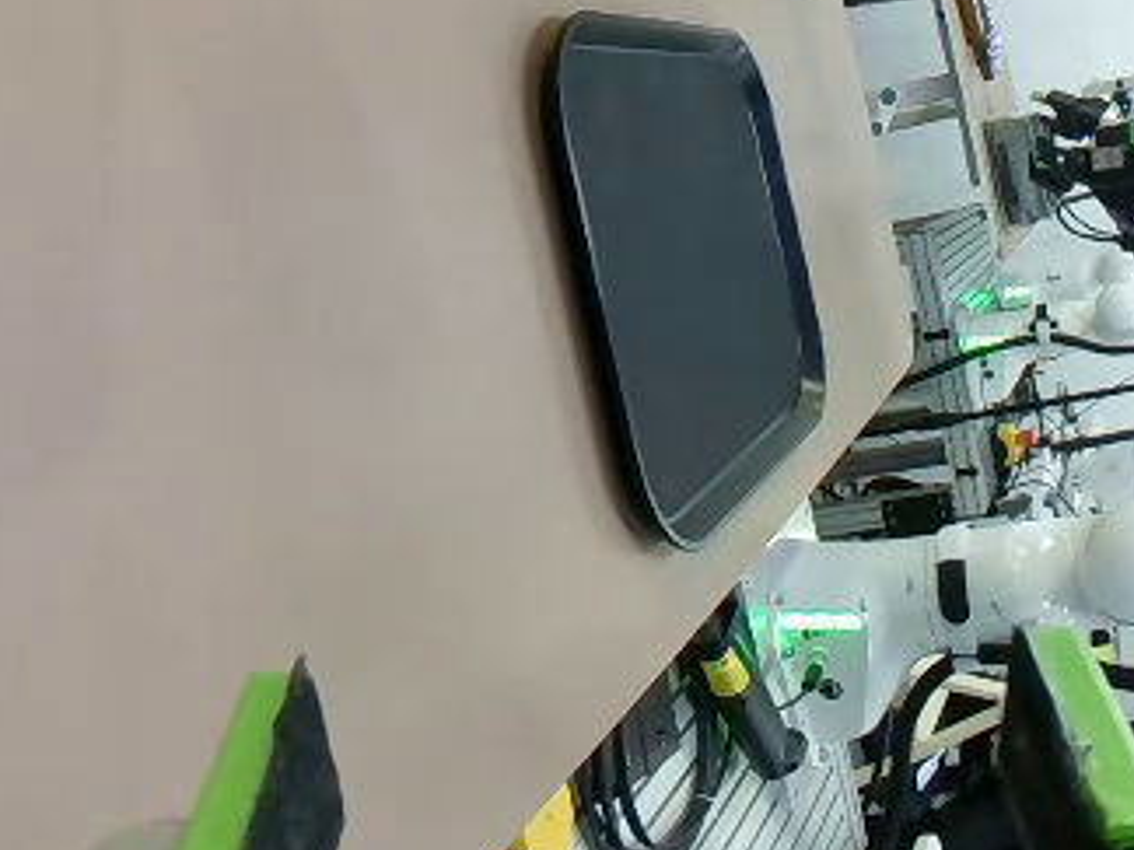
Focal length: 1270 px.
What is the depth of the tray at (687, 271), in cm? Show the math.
Physical size ≈ 26.9 cm
Edge pixels: (632, 19), (740, 504)
Size in the image = √((740 − 632)² + (504 − 19)²) = 497 px
Depth = focal length × physical size / size in the image = 1270 × 26.9 / 497 = 68.7 cm
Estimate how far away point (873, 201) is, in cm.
126.2
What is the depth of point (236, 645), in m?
0.318
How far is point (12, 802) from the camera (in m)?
0.235
